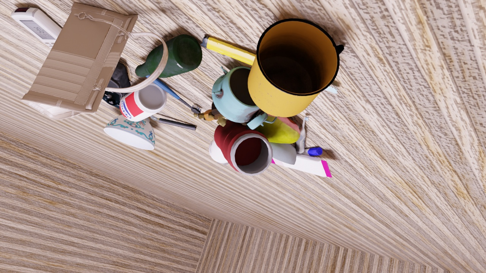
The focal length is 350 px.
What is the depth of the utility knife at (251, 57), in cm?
53.2
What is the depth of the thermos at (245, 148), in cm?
71.3
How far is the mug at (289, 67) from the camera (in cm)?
45.8
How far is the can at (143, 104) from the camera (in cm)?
77.4
